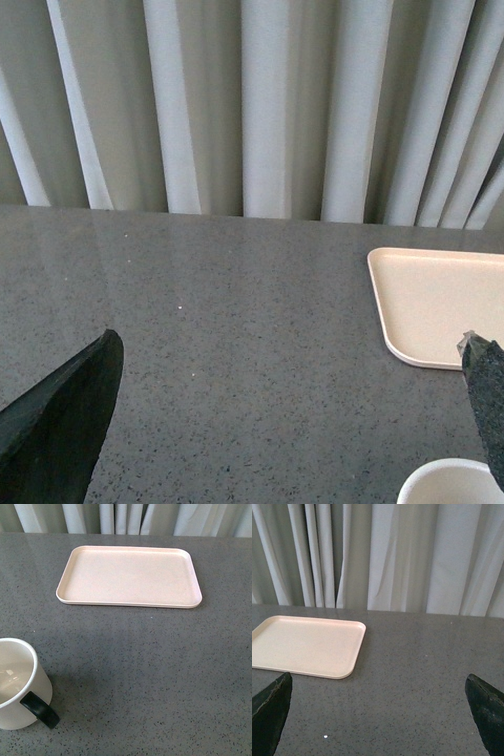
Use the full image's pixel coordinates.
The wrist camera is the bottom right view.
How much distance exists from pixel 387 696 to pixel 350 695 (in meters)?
0.070

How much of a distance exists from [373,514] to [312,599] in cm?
33.4

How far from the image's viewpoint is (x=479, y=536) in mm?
526

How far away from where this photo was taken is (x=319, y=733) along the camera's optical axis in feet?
1.051

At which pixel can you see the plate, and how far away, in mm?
(299, 646), 517 mm

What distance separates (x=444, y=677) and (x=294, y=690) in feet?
0.988

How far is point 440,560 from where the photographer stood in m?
0.570

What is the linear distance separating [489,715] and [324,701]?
335mm

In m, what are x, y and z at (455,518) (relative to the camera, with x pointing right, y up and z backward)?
(0.179, 0.260, -0.504)

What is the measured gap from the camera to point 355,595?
2.243ft

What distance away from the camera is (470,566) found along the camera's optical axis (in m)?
0.568

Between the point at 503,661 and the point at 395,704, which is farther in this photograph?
the point at 503,661

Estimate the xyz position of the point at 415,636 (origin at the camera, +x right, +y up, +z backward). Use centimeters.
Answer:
(10.0, -1.6, -57.3)

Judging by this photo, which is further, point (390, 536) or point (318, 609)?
point (318, 609)

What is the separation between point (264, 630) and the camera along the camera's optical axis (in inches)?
22.84

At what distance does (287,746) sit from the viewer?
29.9cm

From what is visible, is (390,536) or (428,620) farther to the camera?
(428,620)

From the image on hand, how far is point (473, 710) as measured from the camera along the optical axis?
0.095m
